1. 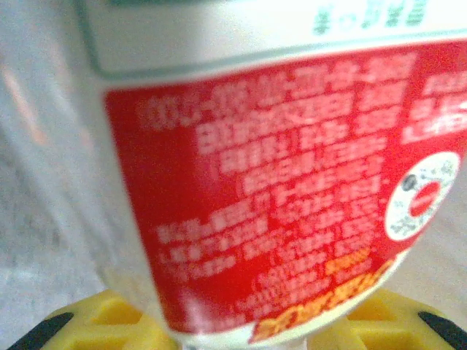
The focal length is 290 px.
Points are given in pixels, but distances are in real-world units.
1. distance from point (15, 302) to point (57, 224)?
2.9 cm
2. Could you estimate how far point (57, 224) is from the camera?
8.5 cm
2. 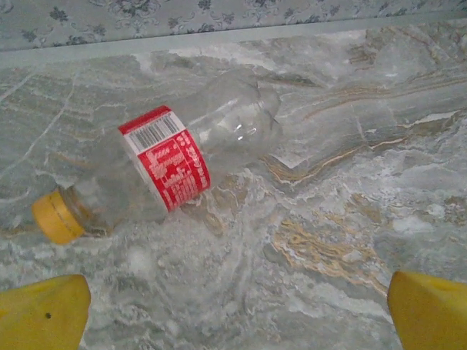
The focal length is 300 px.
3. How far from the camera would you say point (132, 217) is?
18.8 cm
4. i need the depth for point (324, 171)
25.1 cm
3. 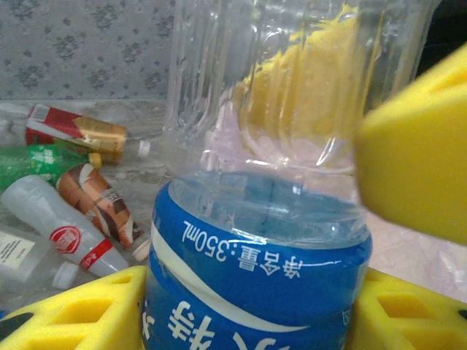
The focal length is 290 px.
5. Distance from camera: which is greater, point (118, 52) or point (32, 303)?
Point (118, 52)
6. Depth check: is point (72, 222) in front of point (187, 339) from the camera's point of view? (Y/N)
N
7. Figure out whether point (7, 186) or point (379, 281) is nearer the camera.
Point (379, 281)
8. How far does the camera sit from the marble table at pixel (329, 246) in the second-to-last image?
23.2 cm
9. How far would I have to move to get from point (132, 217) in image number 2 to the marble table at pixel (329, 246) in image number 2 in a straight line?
14.7 cm
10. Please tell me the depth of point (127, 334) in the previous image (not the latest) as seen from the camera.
18.9 cm
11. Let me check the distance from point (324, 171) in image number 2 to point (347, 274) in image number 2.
8.3 cm
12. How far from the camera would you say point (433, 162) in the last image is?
3.4 cm
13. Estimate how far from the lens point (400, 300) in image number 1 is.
6.6 cm
